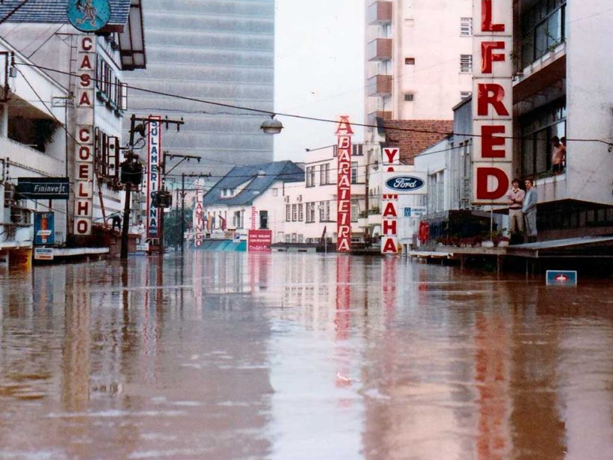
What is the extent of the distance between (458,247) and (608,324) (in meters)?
20.3

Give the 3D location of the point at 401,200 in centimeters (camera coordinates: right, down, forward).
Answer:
(607, -192, 6426)

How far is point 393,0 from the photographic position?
243 ft

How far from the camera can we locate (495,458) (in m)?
4.12

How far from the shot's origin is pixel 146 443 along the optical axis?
438cm

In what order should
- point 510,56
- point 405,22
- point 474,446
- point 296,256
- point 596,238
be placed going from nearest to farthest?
point 474,446 → point 596,238 → point 510,56 → point 296,256 → point 405,22

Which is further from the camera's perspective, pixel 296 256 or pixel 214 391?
pixel 296 256

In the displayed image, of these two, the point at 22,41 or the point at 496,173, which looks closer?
the point at 496,173

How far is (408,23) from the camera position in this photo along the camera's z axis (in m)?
73.5

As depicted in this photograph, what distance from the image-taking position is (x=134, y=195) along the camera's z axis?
76.5 meters

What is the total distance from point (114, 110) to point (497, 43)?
34.0 metres

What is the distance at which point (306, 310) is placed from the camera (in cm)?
1178

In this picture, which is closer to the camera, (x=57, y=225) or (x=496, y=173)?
(x=496, y=173)

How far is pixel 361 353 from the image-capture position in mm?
7586

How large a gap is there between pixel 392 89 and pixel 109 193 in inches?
934

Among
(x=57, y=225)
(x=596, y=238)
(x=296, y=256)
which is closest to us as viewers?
(x=596, y=238)

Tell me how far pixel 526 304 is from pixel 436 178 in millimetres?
41221

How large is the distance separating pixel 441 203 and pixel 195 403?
47.1m

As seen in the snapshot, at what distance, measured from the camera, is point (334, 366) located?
688cm

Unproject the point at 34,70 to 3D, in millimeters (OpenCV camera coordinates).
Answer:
(-10748, -6301, 39974)

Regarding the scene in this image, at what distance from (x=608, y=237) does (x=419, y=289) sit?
8.31 meters

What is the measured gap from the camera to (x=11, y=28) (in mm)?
46604

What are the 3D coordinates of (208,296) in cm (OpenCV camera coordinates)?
(-140, 95, 1432)
